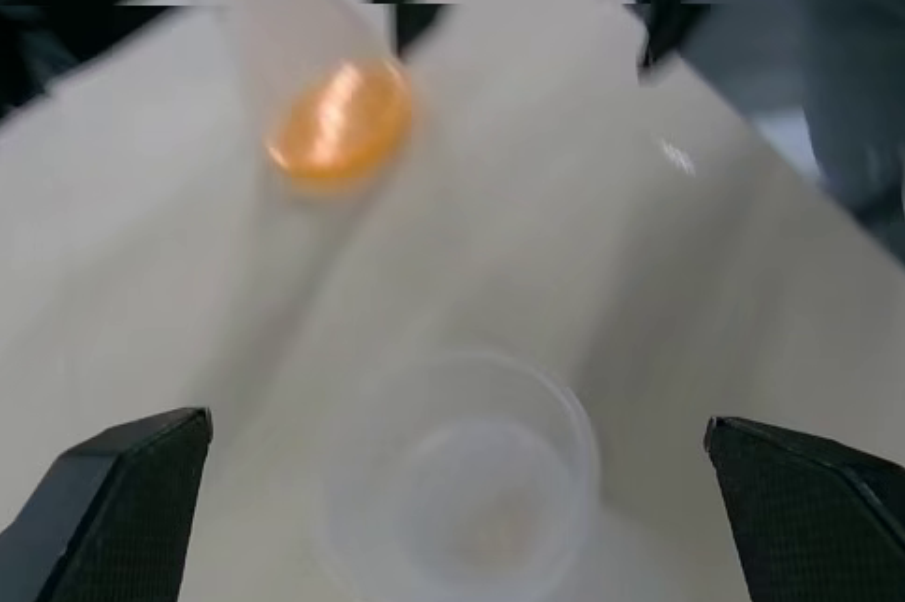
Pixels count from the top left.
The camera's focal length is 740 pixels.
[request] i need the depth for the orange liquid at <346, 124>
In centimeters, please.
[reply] 46.6
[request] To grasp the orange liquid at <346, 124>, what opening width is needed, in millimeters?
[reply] 97
